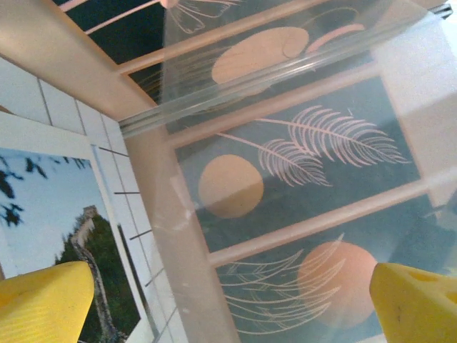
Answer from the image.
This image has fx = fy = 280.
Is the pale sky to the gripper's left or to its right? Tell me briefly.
Compared with the jaws, the pale sky is off to the left.

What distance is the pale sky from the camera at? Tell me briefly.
From the lens, the pale sky is about 380 millimeters away.

